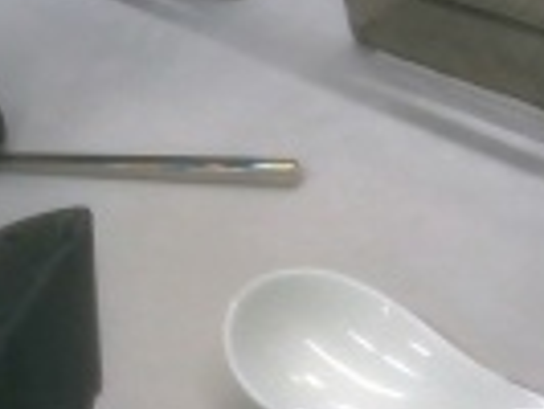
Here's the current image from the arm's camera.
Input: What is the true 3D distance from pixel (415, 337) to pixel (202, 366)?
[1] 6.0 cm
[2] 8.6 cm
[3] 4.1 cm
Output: [1] 6.0 cm
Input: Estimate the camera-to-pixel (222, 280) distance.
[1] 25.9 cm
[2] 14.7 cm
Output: [1] 25.9 cm
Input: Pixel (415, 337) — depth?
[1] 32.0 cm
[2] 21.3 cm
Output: [2] 21.3 cm
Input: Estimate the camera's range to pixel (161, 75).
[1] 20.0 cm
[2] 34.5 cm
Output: [2] 34.5 cm
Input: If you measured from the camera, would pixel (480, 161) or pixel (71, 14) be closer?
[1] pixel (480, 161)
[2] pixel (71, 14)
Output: [1] pixel (480, 161)
